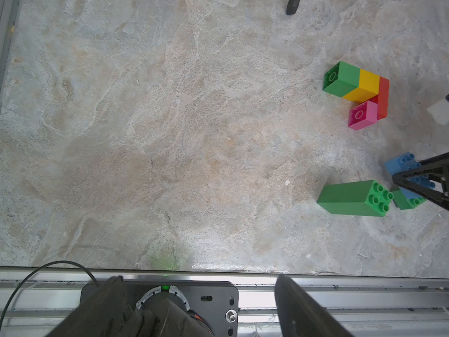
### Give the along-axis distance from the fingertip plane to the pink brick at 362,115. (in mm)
Around 252 mm forward.

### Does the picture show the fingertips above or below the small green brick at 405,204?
In the picture, the fingertips are below the small green brick at 405,204.

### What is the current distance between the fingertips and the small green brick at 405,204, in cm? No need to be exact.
Estimated at 40 cm.

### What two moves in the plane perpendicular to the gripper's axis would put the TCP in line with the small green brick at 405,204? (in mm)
The alignment correction needed for the small green brick at 405,204 in the gripper's frame is 336 mm to the right and 87 mm down.

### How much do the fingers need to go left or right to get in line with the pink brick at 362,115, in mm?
From here, 264 mm to the right.

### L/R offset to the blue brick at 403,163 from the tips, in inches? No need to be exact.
Roughly 13 in to the right for the blue brick at 403,163.

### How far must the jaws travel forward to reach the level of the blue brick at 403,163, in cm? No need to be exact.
Roughly 22 cm.

